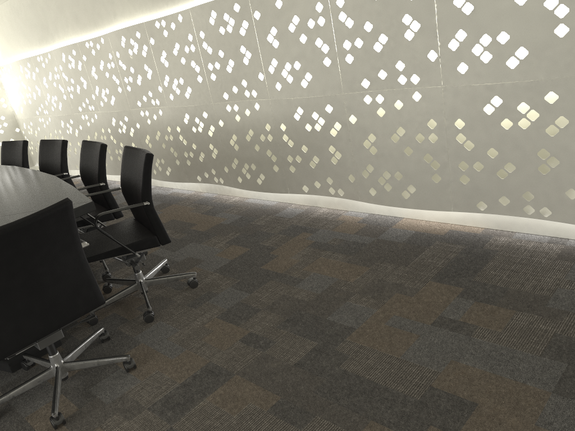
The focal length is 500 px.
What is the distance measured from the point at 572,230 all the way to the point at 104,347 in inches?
86.5

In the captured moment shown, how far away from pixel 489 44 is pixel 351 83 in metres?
0.79

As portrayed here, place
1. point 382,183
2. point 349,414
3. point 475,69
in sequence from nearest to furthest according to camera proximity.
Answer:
point 349,414 → point 475,69 → point 382,183

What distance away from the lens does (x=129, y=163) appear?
8.35 feet

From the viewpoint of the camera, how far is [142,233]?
242 cm

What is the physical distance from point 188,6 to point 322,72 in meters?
1.30

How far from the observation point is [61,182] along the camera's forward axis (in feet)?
8.38

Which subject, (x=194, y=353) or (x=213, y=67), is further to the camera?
(x=213, y=67)

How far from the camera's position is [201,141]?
3.88 m

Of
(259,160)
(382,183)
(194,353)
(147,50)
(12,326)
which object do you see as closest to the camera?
(12,326)

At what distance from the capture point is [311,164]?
129 inches

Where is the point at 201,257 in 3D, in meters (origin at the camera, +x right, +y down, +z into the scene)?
(-0.51, 0.25, 2.97)

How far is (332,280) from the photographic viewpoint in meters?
2.39

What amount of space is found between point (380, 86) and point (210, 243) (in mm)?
1398

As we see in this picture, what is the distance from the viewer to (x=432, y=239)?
2585 mm

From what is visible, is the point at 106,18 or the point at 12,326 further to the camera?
the point at 106,18

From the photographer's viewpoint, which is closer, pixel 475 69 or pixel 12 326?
pixel 12 326

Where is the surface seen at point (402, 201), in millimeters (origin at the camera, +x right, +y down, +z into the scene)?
(640, -80, 2776)

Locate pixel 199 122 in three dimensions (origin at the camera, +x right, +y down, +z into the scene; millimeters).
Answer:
(-668, -707, 3787)

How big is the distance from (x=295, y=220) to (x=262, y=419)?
5.68 ft

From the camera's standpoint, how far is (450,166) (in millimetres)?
2513

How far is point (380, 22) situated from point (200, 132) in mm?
1804

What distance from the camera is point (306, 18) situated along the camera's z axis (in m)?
2.77
